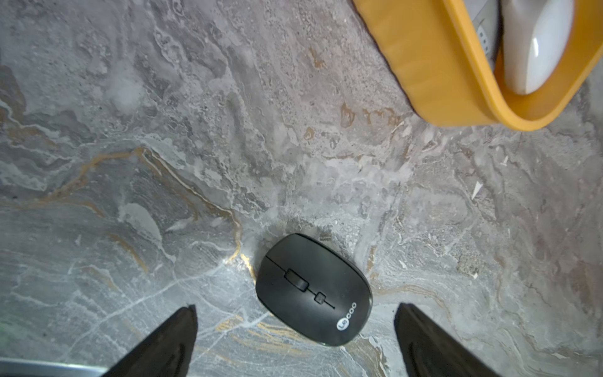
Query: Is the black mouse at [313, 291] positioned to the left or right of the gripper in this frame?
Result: Right
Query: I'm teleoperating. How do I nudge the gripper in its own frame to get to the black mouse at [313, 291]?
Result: 11 mm to the right / 30 mm down / 35 mm forward
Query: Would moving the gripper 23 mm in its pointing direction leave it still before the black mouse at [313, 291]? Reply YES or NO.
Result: YES
